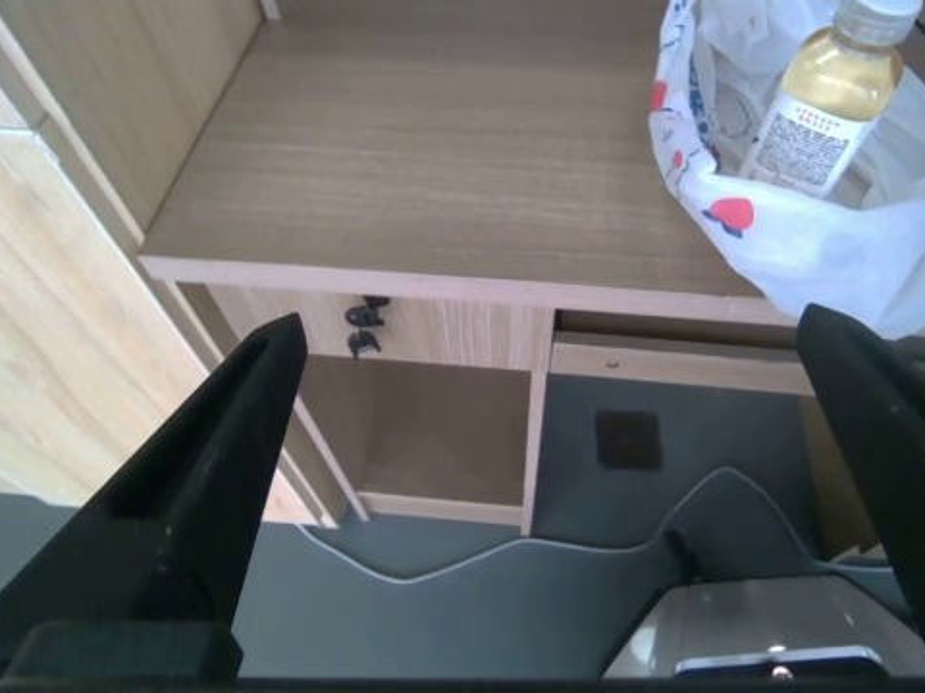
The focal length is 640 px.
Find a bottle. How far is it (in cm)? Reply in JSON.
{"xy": [843, 76], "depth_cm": 36.6}
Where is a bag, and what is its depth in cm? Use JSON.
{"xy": [850, 251], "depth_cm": 39.5}
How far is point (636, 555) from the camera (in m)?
1.072
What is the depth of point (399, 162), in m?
0.539
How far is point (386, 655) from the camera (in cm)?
100.0
